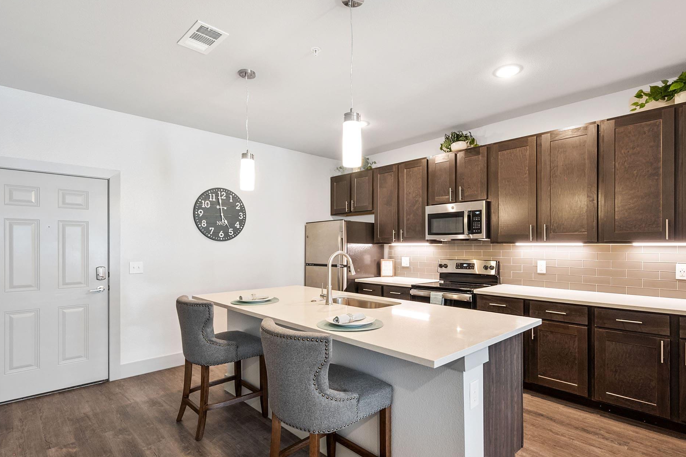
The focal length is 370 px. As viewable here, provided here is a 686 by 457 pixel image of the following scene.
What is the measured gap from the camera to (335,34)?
2.38 metres

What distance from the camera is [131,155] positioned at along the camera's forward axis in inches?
150

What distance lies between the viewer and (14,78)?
121 inches

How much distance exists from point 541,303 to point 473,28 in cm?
213

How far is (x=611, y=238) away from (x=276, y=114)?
124 inches

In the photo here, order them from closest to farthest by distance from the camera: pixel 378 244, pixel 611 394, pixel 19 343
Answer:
pixel 611 394 → pixel 19 343 → pixel 378 244

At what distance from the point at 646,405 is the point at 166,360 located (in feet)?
13.9

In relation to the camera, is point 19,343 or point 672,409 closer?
point 672,409

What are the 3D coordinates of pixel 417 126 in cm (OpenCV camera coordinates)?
(83, -111, 415)

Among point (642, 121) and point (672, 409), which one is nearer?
point (672, 409)

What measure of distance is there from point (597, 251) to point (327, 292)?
2.44 meters

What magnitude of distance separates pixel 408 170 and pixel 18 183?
3725 millimetres

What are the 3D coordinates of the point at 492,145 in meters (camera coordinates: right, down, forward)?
(1.50, -0.82, 3.69)

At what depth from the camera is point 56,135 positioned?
135 inches

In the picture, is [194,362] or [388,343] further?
[194,362]

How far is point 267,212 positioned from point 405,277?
1979 millimetres

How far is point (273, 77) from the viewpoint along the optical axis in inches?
117

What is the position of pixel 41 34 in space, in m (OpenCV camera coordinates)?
(-1.84, -1.18, 2.45)

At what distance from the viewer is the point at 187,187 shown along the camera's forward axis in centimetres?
415

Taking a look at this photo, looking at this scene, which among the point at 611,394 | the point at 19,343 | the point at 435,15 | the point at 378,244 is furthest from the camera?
the point at 378,244

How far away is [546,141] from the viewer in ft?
10.8

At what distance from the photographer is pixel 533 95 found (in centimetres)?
324

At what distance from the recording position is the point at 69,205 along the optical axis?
3469 mm
